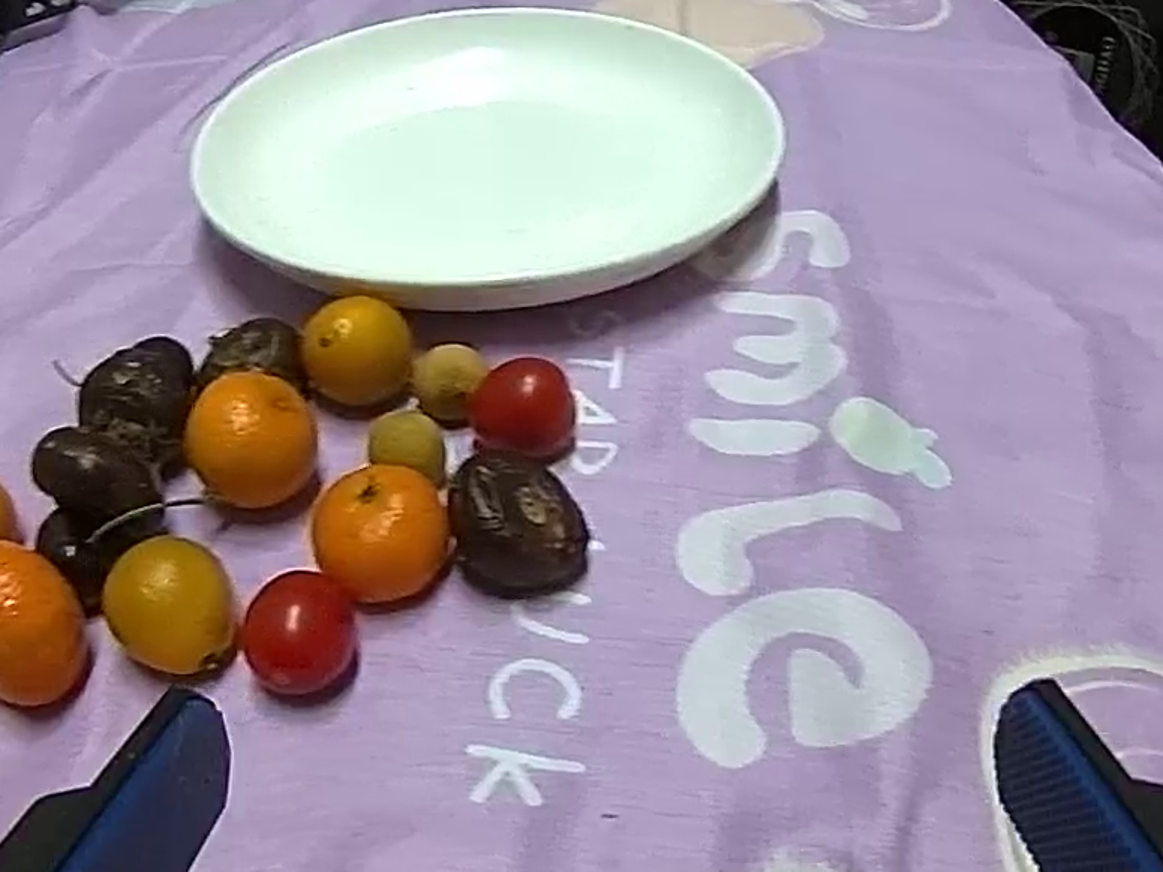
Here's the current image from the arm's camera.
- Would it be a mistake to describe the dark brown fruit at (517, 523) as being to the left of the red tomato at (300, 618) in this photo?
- Yes.
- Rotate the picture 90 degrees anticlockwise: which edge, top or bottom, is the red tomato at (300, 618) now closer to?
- Bottom.
